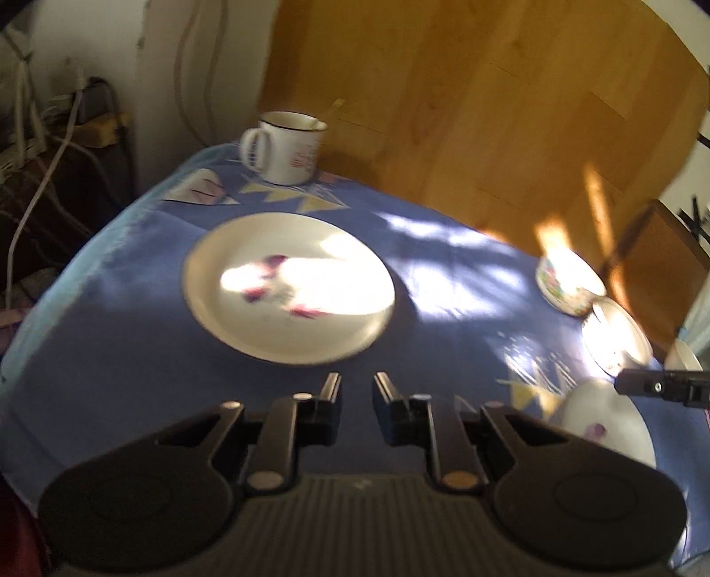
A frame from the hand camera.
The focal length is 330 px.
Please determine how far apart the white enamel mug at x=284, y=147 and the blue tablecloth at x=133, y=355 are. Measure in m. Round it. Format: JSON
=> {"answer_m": 0.31}
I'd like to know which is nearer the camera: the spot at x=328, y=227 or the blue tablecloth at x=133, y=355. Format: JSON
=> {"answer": "blue tablecloth at x=133, y=355"}
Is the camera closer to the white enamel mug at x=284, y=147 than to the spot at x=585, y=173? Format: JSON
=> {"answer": true}
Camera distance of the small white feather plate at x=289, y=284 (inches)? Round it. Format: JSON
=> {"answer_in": 12}
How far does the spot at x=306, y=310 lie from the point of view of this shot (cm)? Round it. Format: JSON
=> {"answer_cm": 28}
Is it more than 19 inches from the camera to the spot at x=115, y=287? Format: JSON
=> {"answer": false}
